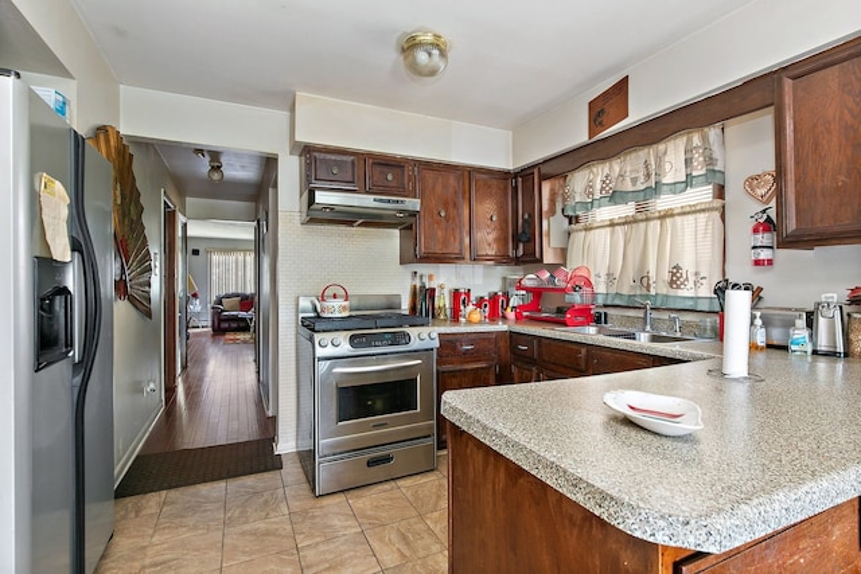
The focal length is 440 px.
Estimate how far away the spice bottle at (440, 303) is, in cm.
350.0
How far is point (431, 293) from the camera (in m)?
3.463
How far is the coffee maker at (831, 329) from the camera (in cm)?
175.8
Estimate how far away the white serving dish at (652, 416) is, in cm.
87.2
